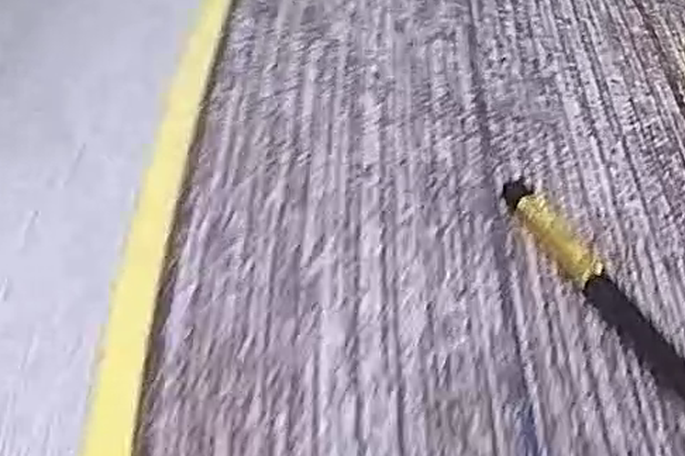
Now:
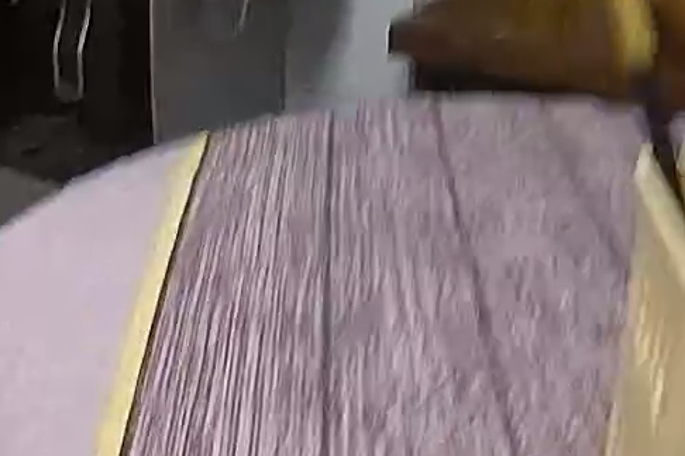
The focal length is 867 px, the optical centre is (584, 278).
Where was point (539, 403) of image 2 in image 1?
out of view
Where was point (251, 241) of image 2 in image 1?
out of view
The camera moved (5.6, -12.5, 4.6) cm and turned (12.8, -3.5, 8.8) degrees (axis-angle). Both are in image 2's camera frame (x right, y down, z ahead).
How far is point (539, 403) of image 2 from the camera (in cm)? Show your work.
Same point in image 1: out of view, so can't triangulate
Estimated depth ≈ 37.3 cm
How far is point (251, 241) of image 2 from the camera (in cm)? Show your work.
Same point in image 1: out of view, so can't triangulate
Estimated depth ≈ 44.5 cm
